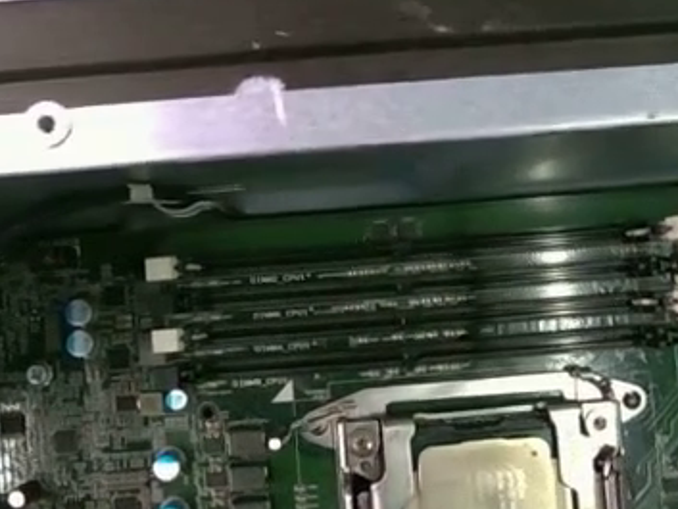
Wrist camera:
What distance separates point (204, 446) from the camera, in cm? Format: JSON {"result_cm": 22.3}
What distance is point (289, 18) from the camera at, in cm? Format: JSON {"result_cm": 8.0}
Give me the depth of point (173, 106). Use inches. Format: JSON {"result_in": 3.1}
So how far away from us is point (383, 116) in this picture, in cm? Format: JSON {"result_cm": 8.2}
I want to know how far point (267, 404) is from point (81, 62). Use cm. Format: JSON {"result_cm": 16.1}
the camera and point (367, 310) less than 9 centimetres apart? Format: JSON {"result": false}
